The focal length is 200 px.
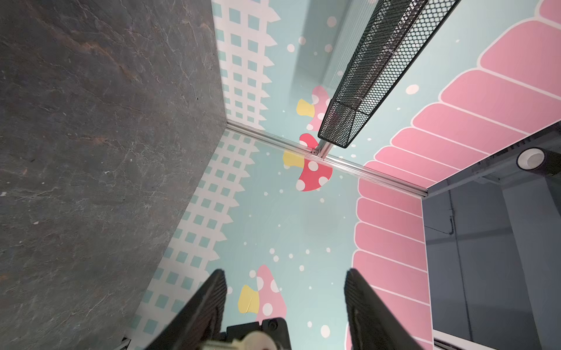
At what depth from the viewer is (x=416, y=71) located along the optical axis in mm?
509

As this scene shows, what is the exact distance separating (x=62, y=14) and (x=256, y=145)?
682mm

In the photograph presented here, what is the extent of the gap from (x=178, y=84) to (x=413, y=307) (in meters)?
0.965

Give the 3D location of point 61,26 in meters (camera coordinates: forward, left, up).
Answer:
(0.201, 0.229, 0.138)

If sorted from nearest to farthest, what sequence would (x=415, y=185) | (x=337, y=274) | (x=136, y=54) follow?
(x=136, y=54) < (x=337, y=274) < (x=415, y=185)

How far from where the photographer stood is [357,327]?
0.078 metres

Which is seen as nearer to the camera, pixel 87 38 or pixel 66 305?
pixel 87 38

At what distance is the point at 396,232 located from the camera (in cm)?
80.3

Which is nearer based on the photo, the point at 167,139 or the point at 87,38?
the point at 87,38

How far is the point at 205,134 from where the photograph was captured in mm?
639

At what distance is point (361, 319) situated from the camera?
0.239 feet

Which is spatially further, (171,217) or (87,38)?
(171,217)

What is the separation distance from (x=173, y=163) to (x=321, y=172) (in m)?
0.585

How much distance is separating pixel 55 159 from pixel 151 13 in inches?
9.27

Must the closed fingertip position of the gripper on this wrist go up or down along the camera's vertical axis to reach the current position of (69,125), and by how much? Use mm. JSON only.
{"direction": "up", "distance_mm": 100}

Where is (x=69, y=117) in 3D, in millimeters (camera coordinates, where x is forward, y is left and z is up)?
(234, 256, 58)

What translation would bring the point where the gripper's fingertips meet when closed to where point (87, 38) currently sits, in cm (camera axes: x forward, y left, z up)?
(13.3, 22.8, 19.2)

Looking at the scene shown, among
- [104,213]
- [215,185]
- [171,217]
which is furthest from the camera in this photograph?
[215,185]

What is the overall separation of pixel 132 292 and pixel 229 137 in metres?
0.578

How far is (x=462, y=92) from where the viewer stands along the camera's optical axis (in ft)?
1.711

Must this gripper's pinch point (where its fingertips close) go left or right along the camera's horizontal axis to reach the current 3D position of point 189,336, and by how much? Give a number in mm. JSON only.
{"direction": "left", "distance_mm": 27}

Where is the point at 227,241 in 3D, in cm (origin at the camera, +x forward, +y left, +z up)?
(68.8, 19.8, -23.8)

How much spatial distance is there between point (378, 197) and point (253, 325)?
32.58 inches

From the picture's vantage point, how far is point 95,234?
0.322 metres

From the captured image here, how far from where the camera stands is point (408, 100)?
57.8 cm

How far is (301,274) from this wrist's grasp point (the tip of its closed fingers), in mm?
660

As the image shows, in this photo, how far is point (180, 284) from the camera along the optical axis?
61.4 cm
